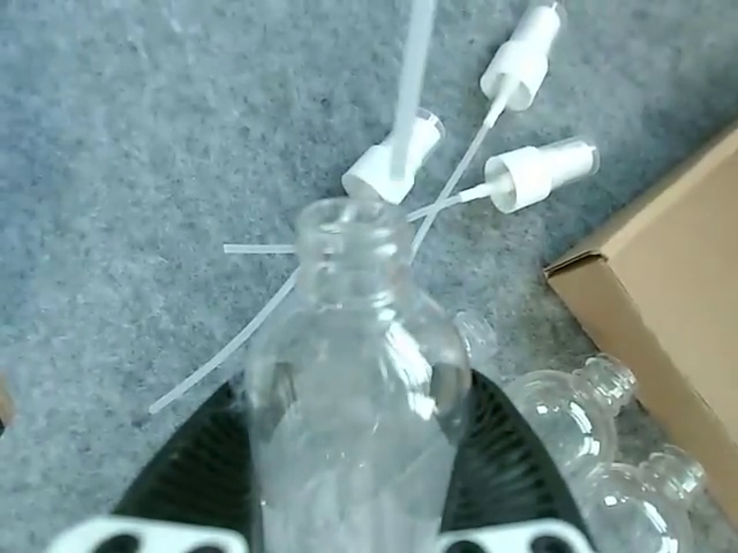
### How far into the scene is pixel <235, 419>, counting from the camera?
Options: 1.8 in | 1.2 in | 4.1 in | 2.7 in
4.1 in

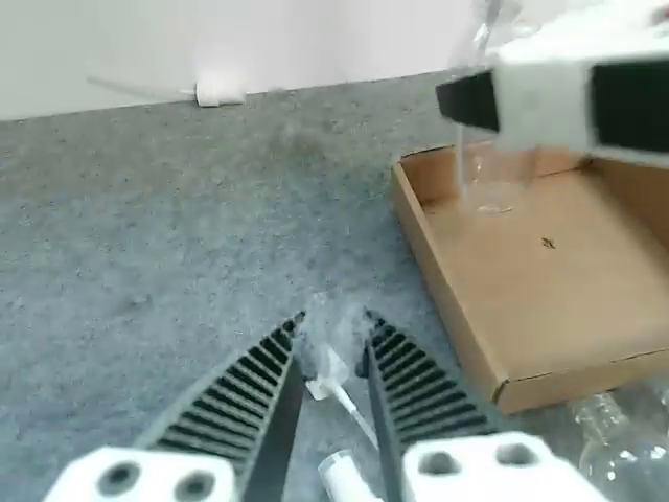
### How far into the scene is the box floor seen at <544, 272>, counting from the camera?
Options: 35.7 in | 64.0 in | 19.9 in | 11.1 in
11.1 in

